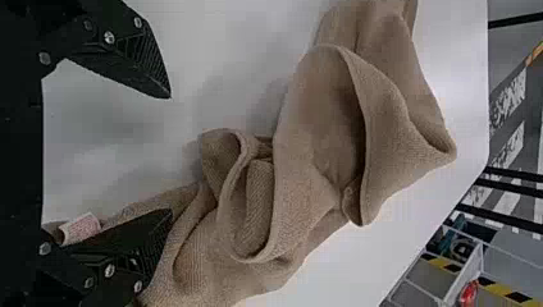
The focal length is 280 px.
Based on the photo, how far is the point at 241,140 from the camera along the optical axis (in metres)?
0.21

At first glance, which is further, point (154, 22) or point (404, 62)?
point (404, 62)

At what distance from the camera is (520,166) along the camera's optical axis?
3.85 metres

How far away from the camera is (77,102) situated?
0.19 meters

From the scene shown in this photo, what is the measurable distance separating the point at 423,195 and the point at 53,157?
52.9cm

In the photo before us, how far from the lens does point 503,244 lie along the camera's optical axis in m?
2.18

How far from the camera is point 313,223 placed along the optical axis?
23.4cm

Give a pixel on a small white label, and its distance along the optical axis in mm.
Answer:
[80, 228], 194 mm

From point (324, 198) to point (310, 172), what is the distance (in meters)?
0.03

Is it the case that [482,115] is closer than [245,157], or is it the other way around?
[245,157]

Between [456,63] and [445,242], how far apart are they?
2317 mm

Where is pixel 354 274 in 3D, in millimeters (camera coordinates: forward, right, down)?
(410, 116, 181)

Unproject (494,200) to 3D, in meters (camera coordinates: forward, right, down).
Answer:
(3.486, 2.776, 0.607)

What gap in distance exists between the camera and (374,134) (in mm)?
257

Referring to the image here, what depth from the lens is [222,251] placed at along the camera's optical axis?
0.22 metres

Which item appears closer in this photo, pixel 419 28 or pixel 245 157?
pixel 245 157

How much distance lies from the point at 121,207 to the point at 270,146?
0.441ft

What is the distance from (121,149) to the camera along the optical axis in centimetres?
21.0
